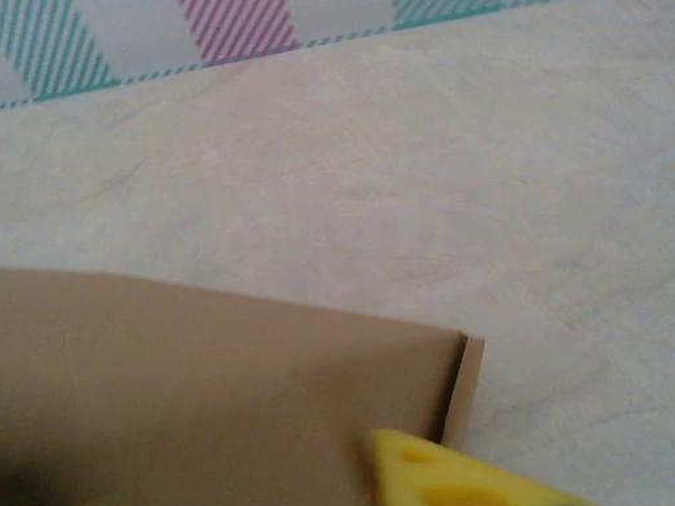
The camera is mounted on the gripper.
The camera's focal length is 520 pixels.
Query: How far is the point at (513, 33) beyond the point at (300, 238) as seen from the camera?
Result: 3.7 in.
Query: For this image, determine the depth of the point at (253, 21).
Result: 17.4 in.
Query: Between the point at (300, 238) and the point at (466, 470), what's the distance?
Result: 8.9 in.
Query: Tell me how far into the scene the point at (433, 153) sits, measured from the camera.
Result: 12.5 in.
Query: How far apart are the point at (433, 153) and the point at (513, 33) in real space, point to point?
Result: 5.6 in.
